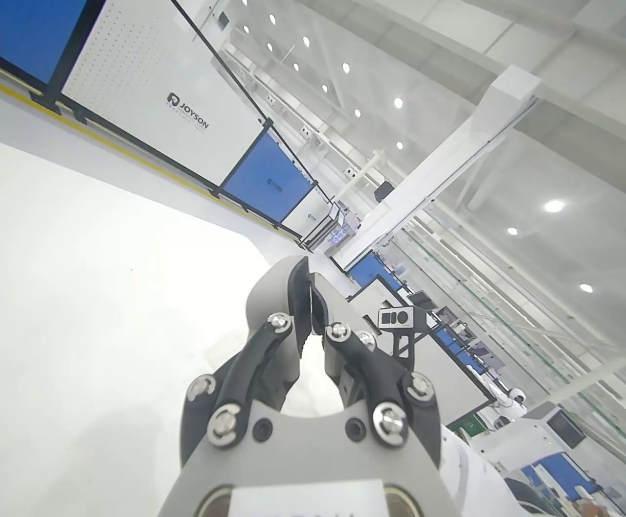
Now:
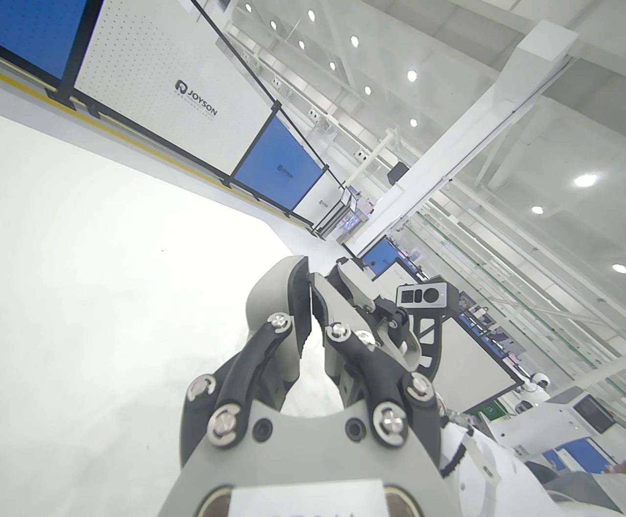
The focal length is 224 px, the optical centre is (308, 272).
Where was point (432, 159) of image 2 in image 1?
[415, 181]
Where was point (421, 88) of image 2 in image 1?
[406, 114]
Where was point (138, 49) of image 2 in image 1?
[132, 60]
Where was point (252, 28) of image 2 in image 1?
[248, 48]
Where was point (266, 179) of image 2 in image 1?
[255, 192]
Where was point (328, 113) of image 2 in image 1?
[320, 132]
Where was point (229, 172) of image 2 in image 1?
[218, 183]
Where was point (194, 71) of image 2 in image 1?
[188, 85]
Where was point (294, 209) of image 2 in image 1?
[283, 222]
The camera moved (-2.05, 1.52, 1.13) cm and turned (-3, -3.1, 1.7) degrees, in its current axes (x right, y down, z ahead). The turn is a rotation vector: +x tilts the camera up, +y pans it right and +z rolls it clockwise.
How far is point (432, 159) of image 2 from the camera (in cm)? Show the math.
Same point in image 1: (415, 181)
Lens distortion: small
Without the rotation = (415, 181) rotated by (3, 3.1, -1.7) degrees = (430, 161)
Disparity in x = 430 - 432 = -2 px, too small to triangulate
Depth ≈ 266.6 cm
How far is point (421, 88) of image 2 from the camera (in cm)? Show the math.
Same point in image 1: (406, 114)
Lens distortion: small
Without the rotation = (406, 114) rotated by (3, 3.1, -1.7) degrees = (420, 88)
Disparity in x = 420 - 421 = -1 px, too small to triangulate
Depth ≈ 335.7 cm
